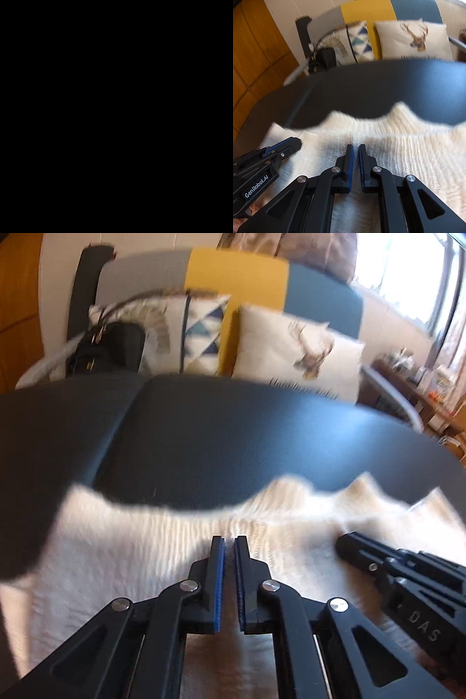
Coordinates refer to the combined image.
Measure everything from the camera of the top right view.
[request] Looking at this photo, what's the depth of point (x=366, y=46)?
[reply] 608 millimeters.
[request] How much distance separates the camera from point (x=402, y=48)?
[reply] 507 millimeters.
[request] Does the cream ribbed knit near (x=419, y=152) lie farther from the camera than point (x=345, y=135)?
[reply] No.
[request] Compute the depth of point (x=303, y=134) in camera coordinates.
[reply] 165 millimeters.
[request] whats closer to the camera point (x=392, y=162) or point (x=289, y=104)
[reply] Point (x=392, y=162).
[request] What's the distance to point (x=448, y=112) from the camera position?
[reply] 121 millimeters.
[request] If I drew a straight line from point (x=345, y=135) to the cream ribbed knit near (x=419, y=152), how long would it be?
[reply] 89 millimeters.
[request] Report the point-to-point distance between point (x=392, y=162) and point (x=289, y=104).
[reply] 337 millimeters.
